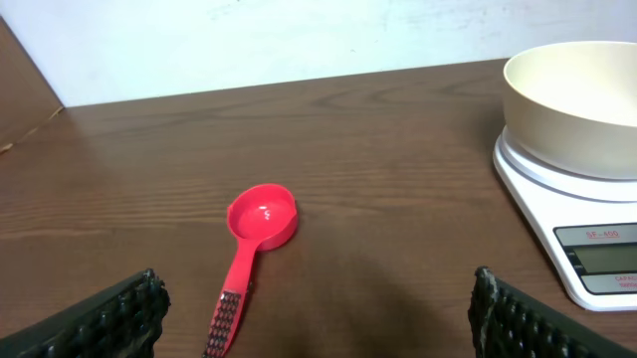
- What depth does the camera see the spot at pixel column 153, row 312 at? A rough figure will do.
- 9cm.
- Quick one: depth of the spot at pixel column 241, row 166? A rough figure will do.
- 41cm.
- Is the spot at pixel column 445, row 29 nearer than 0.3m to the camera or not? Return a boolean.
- False
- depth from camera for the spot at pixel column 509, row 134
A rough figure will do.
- 31cm.
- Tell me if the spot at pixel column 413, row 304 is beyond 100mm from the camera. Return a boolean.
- True
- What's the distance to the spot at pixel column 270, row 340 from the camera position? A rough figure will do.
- 24cm.
